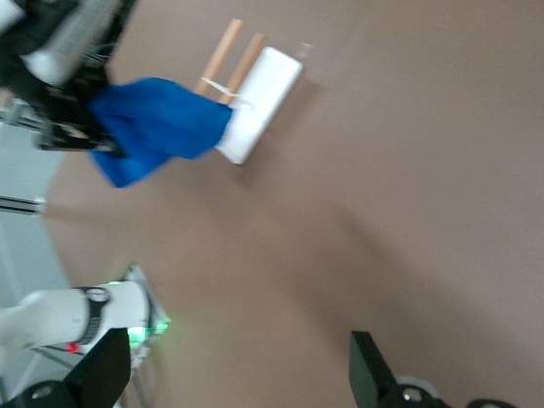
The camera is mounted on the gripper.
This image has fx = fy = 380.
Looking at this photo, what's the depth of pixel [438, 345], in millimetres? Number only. 526
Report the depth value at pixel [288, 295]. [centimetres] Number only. 67.7
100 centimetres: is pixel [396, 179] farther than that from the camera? No.
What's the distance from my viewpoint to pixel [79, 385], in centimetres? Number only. 11.2
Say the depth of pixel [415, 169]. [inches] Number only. 22.9
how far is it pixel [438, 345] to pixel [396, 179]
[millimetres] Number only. 252
